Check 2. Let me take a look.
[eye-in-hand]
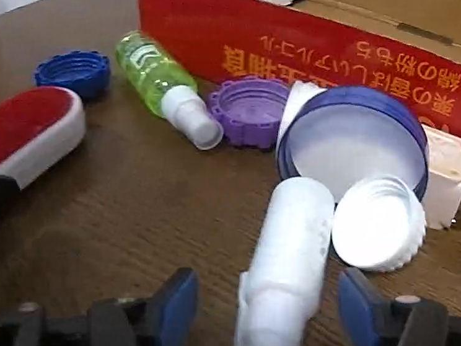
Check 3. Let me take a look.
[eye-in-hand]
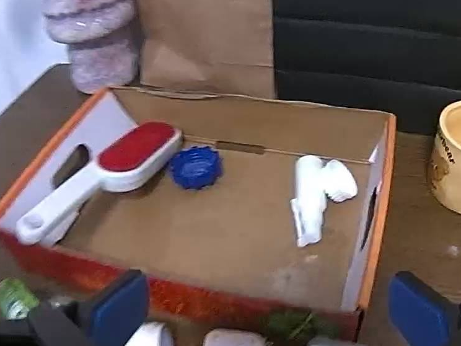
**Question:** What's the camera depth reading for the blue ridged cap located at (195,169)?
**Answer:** approx. 47.6 centimeters

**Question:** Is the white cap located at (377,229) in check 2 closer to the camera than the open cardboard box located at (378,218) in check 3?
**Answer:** yep

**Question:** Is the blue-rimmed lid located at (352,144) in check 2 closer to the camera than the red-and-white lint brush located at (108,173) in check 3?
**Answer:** yep

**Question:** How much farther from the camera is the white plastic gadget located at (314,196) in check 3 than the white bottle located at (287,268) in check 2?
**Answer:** 27.4 centimeters

